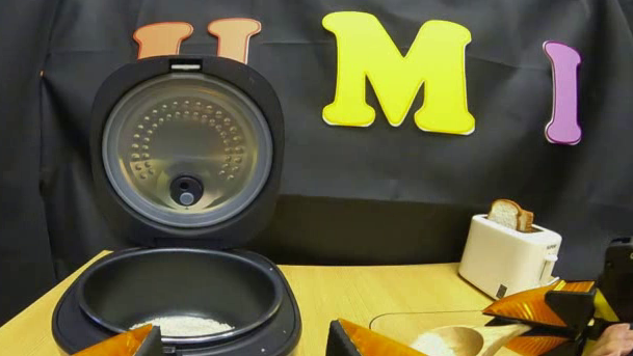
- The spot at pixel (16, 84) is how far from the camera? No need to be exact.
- Measured from the camera, the spot at pixel (16, 84) is 53 cm away.
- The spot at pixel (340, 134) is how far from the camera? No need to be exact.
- Measured from the camera, the spot at pixel (340, 134) is 66 cm away.
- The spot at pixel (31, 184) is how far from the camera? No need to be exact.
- Measured from the camera, the spot at pixel (31, 184) is 60 cm away.
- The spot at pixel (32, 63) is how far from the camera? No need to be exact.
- Measured from the camera, the spot at pixel (32, 63) is 56 cm away.
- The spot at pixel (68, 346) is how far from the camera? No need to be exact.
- Measured from the camera, the spot at pixel (68, 346) is 15 cm away.
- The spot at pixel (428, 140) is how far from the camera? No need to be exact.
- Measured from the camera, the spot at pixel (428, 140) is 66 cm away.
